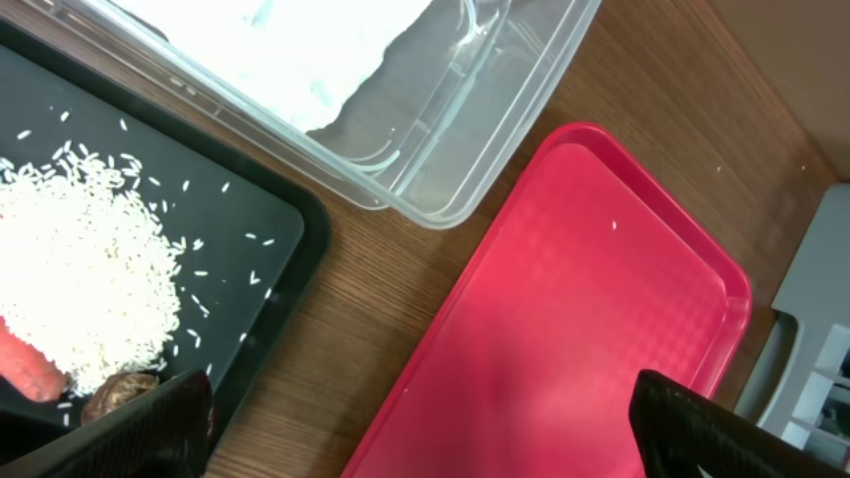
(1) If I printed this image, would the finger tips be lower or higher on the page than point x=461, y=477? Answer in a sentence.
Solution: In the image, the finger tips appear higher than point x=461, y=477.
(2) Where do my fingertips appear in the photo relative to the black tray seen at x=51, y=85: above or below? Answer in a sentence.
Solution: In the photo, the fingertips are below the black tray seen at x=51, y=85.
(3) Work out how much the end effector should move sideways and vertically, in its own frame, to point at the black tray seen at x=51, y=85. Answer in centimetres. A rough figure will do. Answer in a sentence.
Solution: The in-plane displacement from the gripper axis to the black tray seen at x=51, y=85 amounts to 19 centimetres left and 5 centimetres up.
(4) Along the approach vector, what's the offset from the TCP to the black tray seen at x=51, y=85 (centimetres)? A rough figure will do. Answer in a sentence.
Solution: In the pointing direction, the distance still to close between the jaws and the black tray is 16 centimetres.
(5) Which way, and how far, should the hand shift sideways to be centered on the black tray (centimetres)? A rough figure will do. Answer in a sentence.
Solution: To be in line with the black tray, the fingertips should slide 19 centimetres left.
